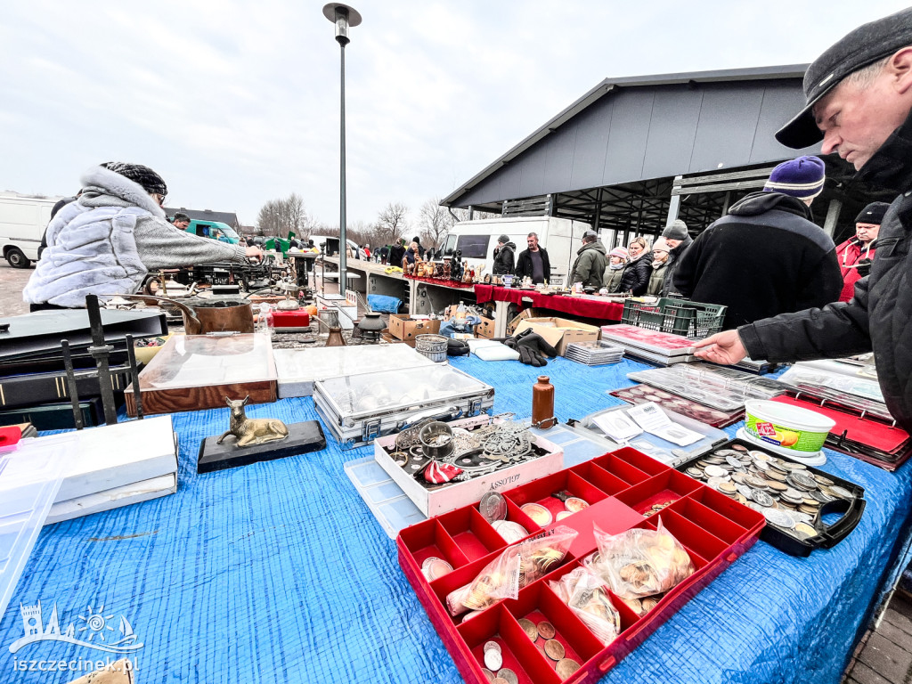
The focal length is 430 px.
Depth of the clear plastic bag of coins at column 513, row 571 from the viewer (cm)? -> 49.8 cm
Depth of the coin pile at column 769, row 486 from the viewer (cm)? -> 74.5 cm
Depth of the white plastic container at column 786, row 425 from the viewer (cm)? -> 83.4 cm
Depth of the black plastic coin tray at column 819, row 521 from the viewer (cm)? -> 67.6 cm
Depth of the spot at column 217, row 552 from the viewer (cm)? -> 58.2 cm
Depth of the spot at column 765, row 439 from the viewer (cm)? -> 85.6 cm
